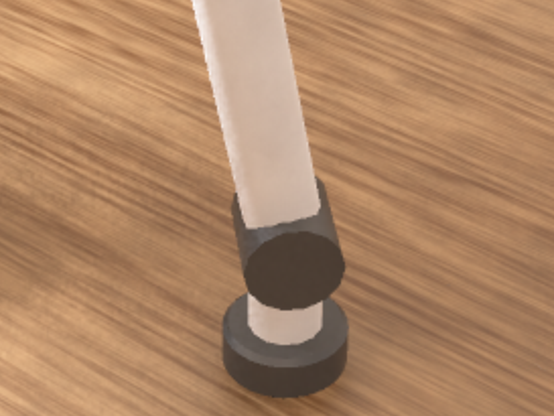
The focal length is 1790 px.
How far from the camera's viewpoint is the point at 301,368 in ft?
3.792

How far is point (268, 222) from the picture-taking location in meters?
1.103

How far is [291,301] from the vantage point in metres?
1.129

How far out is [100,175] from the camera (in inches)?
53.91

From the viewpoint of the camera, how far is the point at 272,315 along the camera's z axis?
115.2 cm
